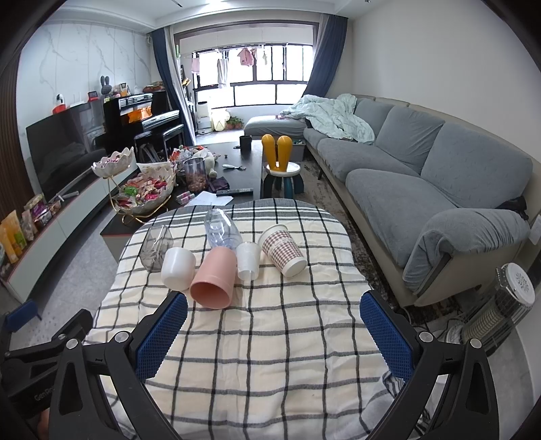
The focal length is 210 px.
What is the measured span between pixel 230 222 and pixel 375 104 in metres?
2.285

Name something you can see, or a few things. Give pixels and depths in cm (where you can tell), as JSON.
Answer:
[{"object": "paper cup", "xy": [282, 250], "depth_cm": 39.0}, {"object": "heater", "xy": [500, 304]}, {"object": "pink cup", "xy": [214, 277], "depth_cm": 32.0}, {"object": "grey sofa", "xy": [422, 176], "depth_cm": 112.2}]

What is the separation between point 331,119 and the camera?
1.970 m

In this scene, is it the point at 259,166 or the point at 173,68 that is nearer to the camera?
the point at 259,166

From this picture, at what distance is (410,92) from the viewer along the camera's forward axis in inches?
53.95

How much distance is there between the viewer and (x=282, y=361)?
273 mm

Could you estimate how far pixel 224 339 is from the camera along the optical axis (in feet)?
0.992

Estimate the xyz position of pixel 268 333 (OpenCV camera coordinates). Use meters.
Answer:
(-0.009, 0.164, 0.313)

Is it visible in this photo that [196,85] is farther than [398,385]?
Yes

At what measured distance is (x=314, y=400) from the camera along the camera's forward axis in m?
0.220

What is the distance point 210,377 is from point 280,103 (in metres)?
4.960

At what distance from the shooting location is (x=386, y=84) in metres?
1.712

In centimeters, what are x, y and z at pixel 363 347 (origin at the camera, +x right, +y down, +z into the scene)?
(14.7, 18.7, 28.0)

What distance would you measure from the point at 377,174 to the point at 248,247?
3.136ft

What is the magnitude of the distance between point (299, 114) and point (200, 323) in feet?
8.562

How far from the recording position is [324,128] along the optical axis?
187.2 cm

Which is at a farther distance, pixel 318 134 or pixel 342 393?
pixel 318 134

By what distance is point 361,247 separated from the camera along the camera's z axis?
117.8 centimetres
